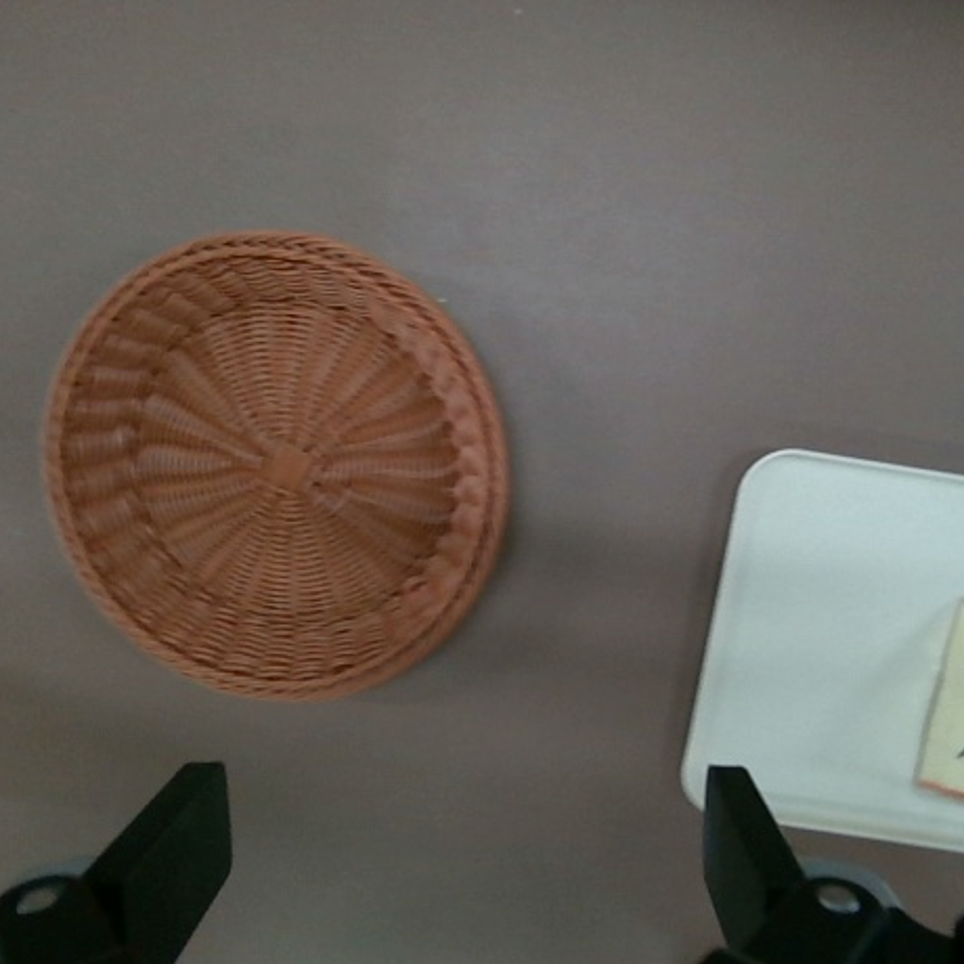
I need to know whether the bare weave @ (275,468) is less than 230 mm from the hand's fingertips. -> nope
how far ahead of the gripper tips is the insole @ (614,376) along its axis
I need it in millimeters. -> no insole in view
